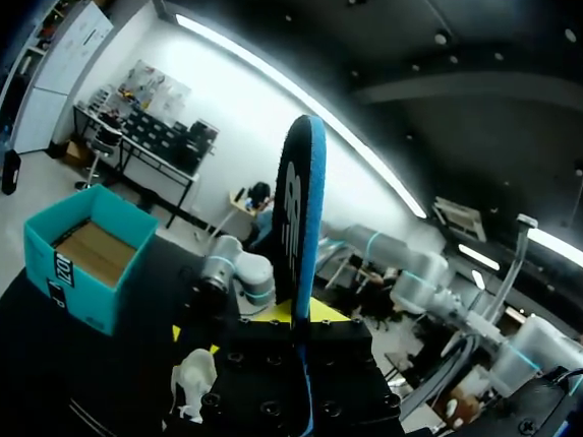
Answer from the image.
Query: Report the depth value at point (157, 271). Give it in m.
Result: 0.63 metres.
Query: Let me know the depth of point (168, 85). Give it in m.
Result: 2.26 metres.
Query: is point (434, 129) closer than 1.5 metres to the camera
Return a boolean.
Result: False
